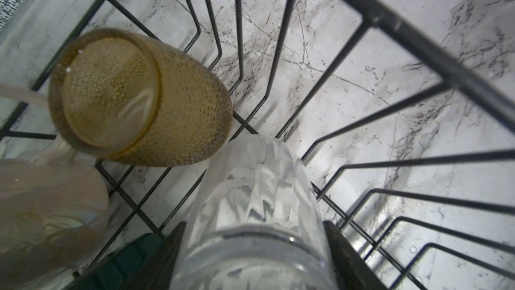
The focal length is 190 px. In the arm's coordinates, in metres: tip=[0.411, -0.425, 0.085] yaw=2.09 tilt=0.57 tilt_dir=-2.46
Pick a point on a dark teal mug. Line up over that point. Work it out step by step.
Dark teal mug: at (131, 256)
Spot straight below the gripper: (257, 195)
Gap right in the picture ≈ -0.044 m
Gap up in the picture ≈ 0.000 m
Picture right, in the arm's axes = (cos(yaw), sin(yaw)) = (cos(2.09), sin(2.09)) = (-0.496, 0.868)
Picture up, in the arm's axes = (-sin(yaw), cos(yaw)) = (-0.868, -0.496)
Move = gap right × picture right + gap up × picture up = -0.044 × (-0.496, 0.868) + 0.000 × (-0.868, -0.496) = (0.022, -0.038) m
Target = tip + move = (0.411, -0.425) + (0.022, -0.038) = (0.433, -0.463) m
Distance to move = √(0.022² + (-0.038)²) = 0.044 m
Lined up before the move (within 0.02 m)? 0.044 ≥ 0.02, so no
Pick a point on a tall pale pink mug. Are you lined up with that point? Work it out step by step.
Tall pale pink mug: at (31, 208)
Spot straight below the gripper: (257, 195)
Gap right in the picture ≈ -0.126 m
Gap up in the picture ≈ 0.006 m, after correcting for the viewing angle (in raw pixels, the point is below the landing spot)
Picture right, in the arm's axes = (cos(yaw), sin(yaw)) = (cos(2.09), sin(2.09)) = (-0.496, 0.868)
Picture up, in the arm's axes = (-sin(yaw), cos(yaw)) = (-0.868, -0.496)
Move = gap right × picture right + gap up × picture up = -0.126 × (-0.496, 0.868) + 0.006 × (-0.868, -0.496) = (0.057, -0.112) m
Target = tip + move = (0.411, -0.425) + (0.057, -0.112) = (0.468, -0.537) m
Distance to move = √(0.057² + (-0.112)²) = 0.126 m
Lined up (within 0.02 m)? 0.126 ≥ 0.02, so no
